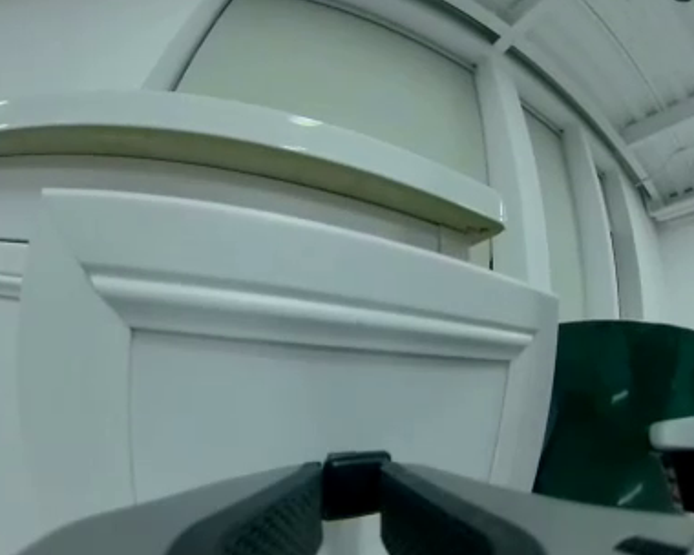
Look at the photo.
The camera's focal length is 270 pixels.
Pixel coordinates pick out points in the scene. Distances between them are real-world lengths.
The segment joining point (404, 75) and point (470, 453) has a length of 69 inches.
In this image, the depth of point (470, 453) is roughly 5 inches.
Relative to the camera, point (609, 360) sits at a depth of 16 inches.
The estimated distance from point (609, 360) to point (406, 234) is 20 inches.
Along the camera's viewing axis, point (406, 234) is 12 inches out.
